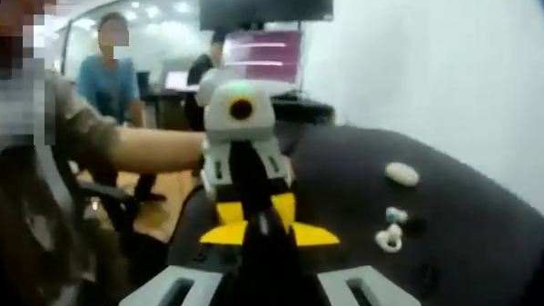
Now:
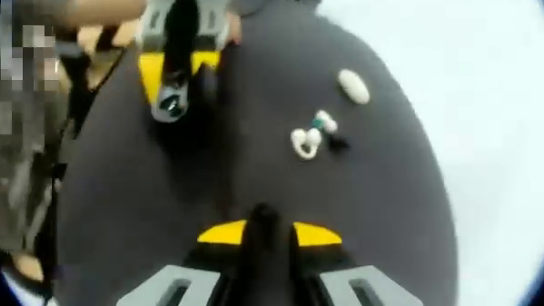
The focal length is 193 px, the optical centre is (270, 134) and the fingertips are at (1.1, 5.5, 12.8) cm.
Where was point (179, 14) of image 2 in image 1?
[240, 162]
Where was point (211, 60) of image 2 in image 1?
[290, 200]
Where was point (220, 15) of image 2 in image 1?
[279, 158]
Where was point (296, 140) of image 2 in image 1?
[381, 241]
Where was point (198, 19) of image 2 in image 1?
[263, 165]
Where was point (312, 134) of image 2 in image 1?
[393, 230]
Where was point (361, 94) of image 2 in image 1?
[412, 177]
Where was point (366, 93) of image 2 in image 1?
[415, 175]
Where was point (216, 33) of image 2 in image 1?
[284, 175]
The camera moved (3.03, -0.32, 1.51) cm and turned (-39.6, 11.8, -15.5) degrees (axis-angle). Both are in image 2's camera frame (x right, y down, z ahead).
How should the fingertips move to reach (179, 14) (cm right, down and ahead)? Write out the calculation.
In image 1: (240, 162)
Lens distortion: too large to triangulate
Depth ≈ 14.9 cm
Right of the camera ≈ -9.1 cm
Down from the camera ≈ -12.0 cm
From the fingertips = (right, down, depth) - fingertips = (-9.1, -12.0, 14.9) - (1.1, 5.5, 12.8) = (-10.2, -17.5, 2.1) cm
Is that point where the fingertips would close? no
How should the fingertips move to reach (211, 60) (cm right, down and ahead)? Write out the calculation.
In image 1: (290, 200)
Lens distortion: too large to triangulate
Depth ≈ 14.0 cm
Right of the camera ≈ -4.7 cm
Down from the camera ≈ -5.9 cm
From the fingertips = (right, down, depth) - fingertips = (-4.7, -5.9, 14.0) - (1.1, 5.5, 12.8) = (-5.8, -11.4, 1.2) cm
Is that point where the fingertips would close? no
